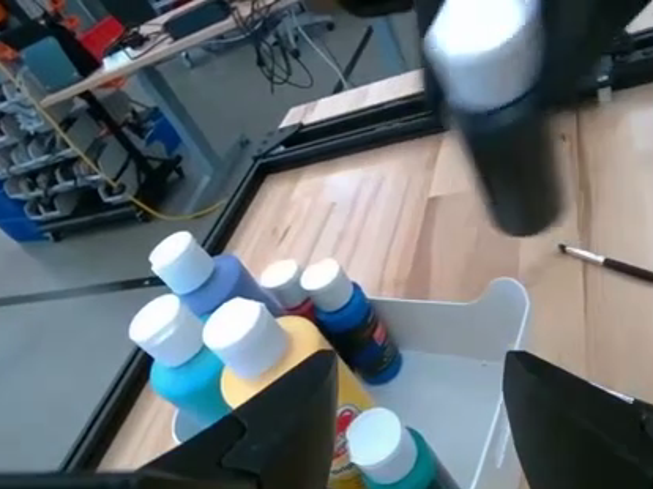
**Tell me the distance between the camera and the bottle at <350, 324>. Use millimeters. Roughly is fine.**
approximately 320 millimetres

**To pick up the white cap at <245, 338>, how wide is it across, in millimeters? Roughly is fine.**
approximately 32 millimetres

